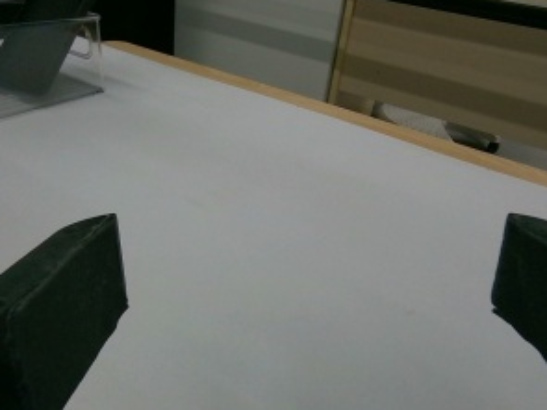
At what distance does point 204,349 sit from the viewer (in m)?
0.179

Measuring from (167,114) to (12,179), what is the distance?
15.8cm

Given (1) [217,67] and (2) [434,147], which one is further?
(1) [217,67]

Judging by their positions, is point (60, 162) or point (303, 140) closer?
point (60, 162)

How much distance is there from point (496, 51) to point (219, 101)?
3.632 ft

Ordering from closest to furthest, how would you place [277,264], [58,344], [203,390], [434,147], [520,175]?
[58,344]
[203,390]
[277,264]
[520,175]
[434,147]

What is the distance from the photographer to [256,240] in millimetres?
246

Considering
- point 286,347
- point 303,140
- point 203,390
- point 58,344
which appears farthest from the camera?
point 303,140

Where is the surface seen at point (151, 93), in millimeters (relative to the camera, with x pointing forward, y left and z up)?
(434, 132, 120)

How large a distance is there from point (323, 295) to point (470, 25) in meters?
1.278

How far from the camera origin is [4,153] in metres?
0.300

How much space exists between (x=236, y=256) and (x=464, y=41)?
1.280 m

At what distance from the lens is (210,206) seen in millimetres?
269

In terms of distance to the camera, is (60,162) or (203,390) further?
(60,162)

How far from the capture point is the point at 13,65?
334mm

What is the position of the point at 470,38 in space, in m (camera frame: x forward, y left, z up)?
(1.213, -0.596, 0.506)

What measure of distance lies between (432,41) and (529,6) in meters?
0.427

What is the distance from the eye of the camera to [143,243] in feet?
0.762

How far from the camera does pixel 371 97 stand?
1460 millimetres

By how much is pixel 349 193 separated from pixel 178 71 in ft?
1.021

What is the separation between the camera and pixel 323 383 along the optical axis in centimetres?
17.1

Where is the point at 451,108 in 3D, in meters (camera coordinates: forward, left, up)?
(1.337, -0.593, 0.321)

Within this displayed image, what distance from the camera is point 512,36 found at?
115.7 cm
